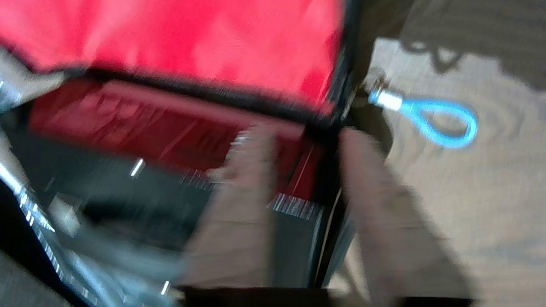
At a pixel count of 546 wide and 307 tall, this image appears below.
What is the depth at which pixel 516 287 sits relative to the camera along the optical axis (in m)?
0.380

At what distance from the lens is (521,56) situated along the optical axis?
0.806ft

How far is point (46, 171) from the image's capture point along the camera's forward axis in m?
0.262

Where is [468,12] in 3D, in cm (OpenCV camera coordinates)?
(15.0, -10.8, 24.1)

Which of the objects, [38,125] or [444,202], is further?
[444,202]

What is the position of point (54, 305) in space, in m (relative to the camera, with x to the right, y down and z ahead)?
(-0.441, 0.307, 0.647)

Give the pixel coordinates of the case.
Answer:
(125,194)

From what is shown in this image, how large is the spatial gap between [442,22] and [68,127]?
30.7 centimetres

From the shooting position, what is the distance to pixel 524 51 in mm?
243

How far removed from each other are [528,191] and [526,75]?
125 mm

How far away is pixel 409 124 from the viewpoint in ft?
1.013

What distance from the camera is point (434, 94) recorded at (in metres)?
0.284

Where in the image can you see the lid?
(185, 25)

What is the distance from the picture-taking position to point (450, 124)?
295mm

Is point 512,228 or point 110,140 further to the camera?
point 512,228

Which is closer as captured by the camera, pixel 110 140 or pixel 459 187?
pixel 110 140

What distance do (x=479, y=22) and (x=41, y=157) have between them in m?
0.359

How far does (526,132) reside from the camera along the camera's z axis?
0.907 feet

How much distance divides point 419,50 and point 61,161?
11.92 inches
